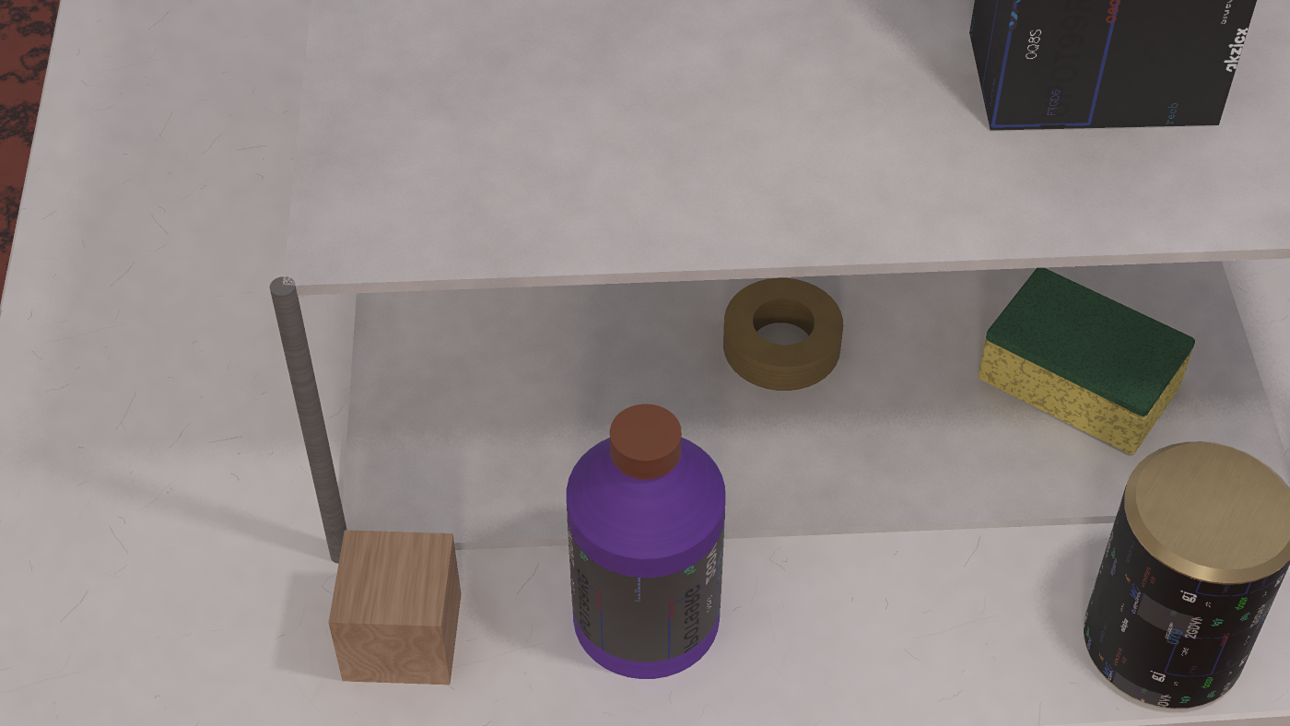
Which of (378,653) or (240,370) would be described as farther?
(240,370)

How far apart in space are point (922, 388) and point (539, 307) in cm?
20.7

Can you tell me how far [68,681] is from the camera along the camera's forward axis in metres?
0.882

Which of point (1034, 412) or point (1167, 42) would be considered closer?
point (1167, 42)

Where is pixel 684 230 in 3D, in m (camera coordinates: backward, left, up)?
(-0.800, -0.016, 0.055)

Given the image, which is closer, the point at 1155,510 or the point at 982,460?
the point at 1155,510

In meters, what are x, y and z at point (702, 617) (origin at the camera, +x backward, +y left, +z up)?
(-0.862, -0.026, -0.115)

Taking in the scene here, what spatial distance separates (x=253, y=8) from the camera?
1.193 m

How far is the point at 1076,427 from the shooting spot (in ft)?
3.169

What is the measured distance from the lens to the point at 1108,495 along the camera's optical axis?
0.941 meters

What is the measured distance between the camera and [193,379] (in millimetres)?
999

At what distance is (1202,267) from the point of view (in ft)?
3.412

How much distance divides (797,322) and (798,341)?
11 mm

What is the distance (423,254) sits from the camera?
31.17 inches

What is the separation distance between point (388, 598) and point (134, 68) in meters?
0.459

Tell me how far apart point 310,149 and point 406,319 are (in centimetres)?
19.9

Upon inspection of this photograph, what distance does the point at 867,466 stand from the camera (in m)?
0.953
